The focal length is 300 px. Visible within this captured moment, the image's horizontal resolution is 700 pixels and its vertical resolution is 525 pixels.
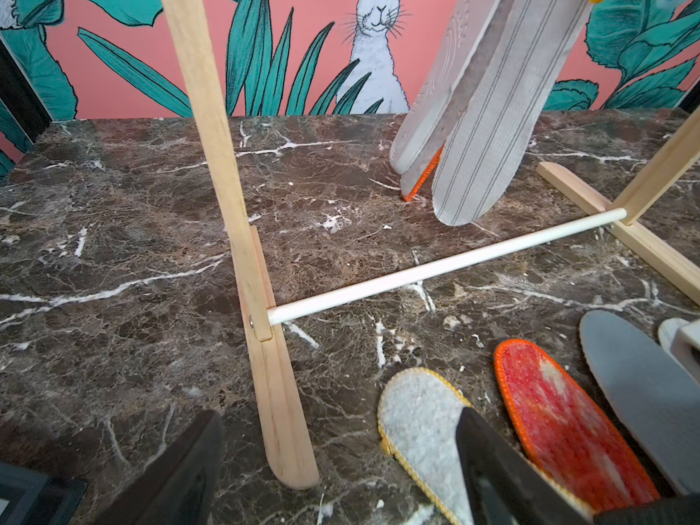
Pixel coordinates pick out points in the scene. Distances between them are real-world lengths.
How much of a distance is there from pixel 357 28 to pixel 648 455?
0.552m

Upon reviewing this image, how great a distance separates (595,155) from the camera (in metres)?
0.483

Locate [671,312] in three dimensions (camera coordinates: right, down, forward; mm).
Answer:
(311, 45, 314)

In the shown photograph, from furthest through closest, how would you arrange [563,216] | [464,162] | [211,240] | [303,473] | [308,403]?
[563,216] > [211,240] > [464,162] > [308,403] > [303,473]

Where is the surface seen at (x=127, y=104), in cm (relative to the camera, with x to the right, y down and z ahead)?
(-36.5, -24.1, 47.2)

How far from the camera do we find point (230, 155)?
128 mm

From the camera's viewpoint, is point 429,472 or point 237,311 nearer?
point 429,472

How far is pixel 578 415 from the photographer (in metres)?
0.237

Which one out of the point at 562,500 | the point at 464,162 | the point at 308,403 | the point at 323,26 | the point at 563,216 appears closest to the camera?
the point at 562,500

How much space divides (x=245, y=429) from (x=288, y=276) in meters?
0.129

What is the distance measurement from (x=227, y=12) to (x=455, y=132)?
1.216ft

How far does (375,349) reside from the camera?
26.5cm

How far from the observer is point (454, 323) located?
0.940ft

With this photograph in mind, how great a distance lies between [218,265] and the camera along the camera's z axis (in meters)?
0.304

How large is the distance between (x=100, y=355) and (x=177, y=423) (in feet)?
0.294

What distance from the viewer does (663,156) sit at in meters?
0.323

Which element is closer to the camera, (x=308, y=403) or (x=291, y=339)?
(x=308, y=403)

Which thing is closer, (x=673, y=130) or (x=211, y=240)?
(x=211, y=240)

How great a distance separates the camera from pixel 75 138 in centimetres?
41.6

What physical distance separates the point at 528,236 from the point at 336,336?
0.224 meters

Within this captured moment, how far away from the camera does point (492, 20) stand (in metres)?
0.246

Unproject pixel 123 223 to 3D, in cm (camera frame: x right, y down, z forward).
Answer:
(-25.2, -4.1, 32.7)

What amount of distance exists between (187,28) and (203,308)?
0.745 feet
